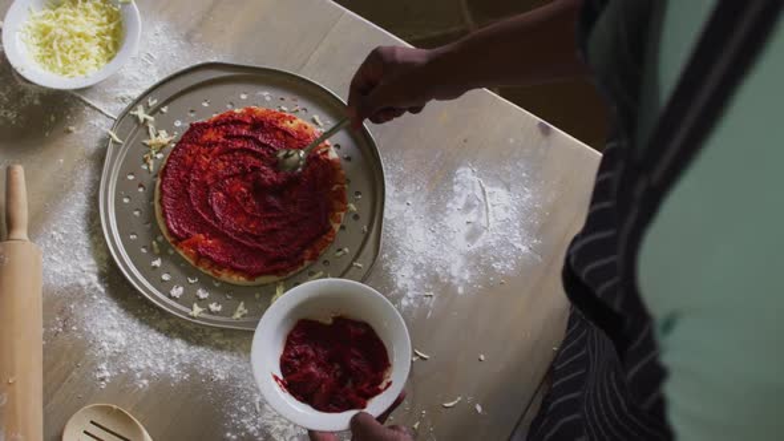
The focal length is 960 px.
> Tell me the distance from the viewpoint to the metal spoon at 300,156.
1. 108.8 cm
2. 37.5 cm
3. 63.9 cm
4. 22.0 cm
1. 108.8 cm
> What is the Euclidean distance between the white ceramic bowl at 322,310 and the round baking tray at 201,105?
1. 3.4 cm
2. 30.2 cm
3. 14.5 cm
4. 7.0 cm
2. 30.2 cm
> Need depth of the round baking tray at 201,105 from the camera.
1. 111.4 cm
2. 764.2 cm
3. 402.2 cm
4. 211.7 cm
1. 111.4 cm
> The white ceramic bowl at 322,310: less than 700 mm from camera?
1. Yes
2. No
2. No
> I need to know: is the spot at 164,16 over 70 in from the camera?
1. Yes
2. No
2. No
